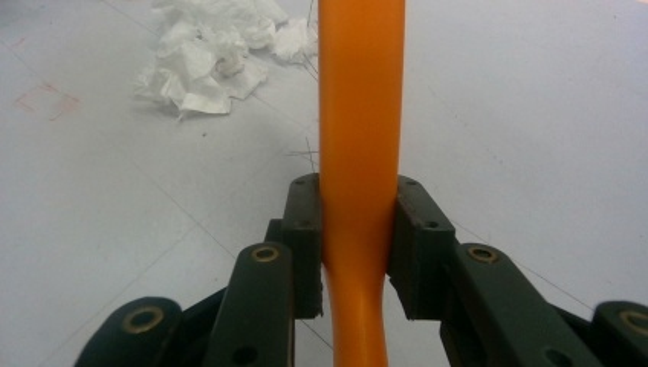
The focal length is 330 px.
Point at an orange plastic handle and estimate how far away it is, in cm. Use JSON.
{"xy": [361, 23], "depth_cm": 7.8}
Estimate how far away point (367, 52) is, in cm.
7.9
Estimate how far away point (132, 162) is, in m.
0.212
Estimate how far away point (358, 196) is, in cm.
8.7
